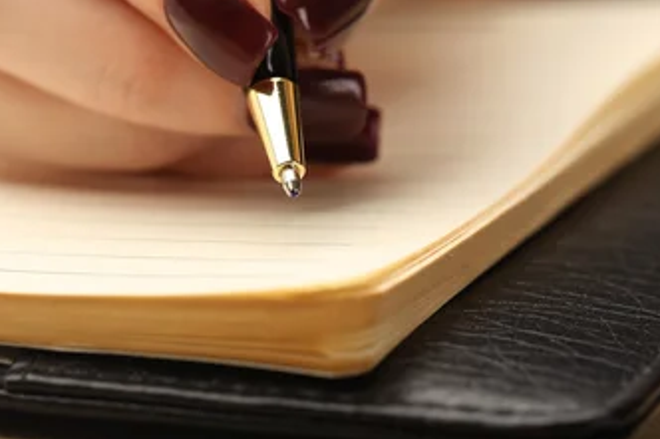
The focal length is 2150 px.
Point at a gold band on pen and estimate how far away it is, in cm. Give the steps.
Location: (279, 130)
Edge pixels: (267, 80), (295, 195)
Span in pixels = √((295 - 267)² + (195 - 80)²) = 118 px
Real span ≈ 1.4 cm
Distance from the camera = focal length · real span / span in pixels = 2150 · 1.4 / 118 = 25.5 cm
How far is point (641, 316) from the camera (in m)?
0.249
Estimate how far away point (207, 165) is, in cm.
28.7
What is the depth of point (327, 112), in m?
0.265
